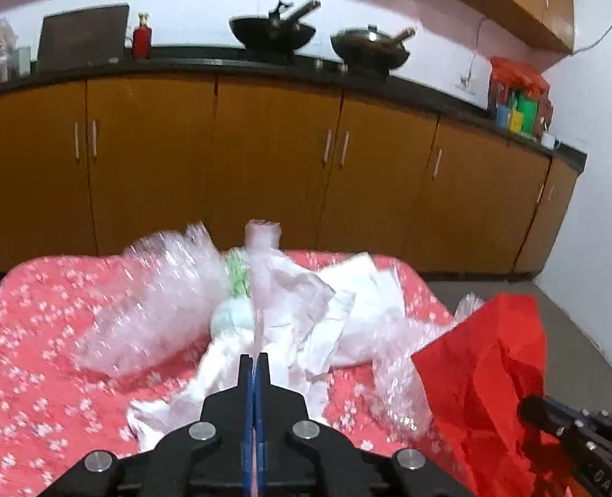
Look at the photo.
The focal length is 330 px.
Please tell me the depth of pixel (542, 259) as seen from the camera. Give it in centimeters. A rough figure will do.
approximately 167cm
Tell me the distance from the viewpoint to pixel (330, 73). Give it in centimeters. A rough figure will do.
approximately 93cm
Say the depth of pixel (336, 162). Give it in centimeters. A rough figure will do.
approximately 107cm
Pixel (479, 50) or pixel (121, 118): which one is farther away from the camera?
pixel (479, 50)
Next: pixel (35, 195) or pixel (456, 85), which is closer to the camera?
pixel (35, 195)
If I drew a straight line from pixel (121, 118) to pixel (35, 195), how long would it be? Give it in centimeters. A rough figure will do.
approximately 39cm
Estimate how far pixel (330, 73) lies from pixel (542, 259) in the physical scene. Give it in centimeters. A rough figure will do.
approximately 165cm
